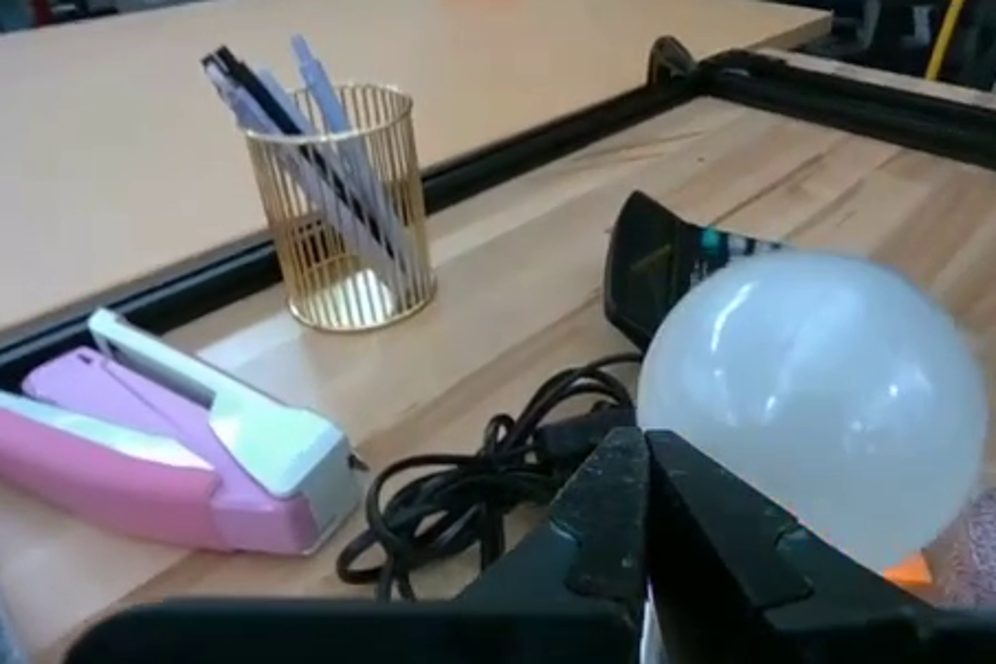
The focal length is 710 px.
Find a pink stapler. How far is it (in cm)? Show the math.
Pixel: (146, 440)
Endpoints: (102, 523), (186, 354)
Size in the image = sqrt((186 - 102)^2 + (523 - 354)^2) = 189 px
True size ≈ 6.9 cm
Depth = focal length * true size / size in the image = 710 * 6.9 / 189 = 25.9 cm
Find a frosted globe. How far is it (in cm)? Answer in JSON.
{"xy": [810, 372], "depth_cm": 11.9}
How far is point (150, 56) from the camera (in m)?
0.78
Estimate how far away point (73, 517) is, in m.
0.26
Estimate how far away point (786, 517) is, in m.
0.07
